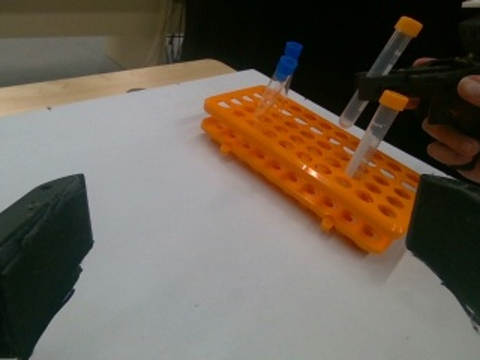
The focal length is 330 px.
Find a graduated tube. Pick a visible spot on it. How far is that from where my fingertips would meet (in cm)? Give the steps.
Where the fingertips would meet: pixel (243, 185), depth: about 11.2 cm
Graduated tube: pixel (393, 101), depth: about 27.6 cm
Ahead = object depth - fingertip depth = 27.6 - 11.2 = 16.4 cm
Right of the fingertips: about 14.3 cm
Down from the fingertips: about -6.9 cm
Straight-line distance = sqrt(ahead^2 + right^2 + down^2) = sqrt(16.4^2 + 14.3^2 + (-6.9)^2) = 22.8 cm
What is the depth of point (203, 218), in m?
0.30
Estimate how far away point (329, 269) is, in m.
0.28
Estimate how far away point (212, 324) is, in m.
0.22
